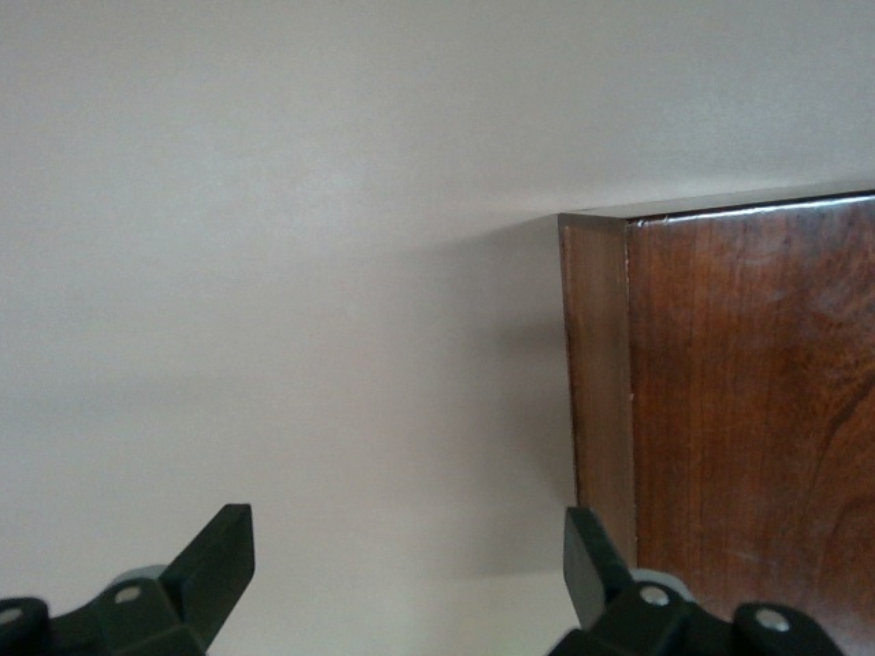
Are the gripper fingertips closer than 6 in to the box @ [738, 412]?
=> Nope
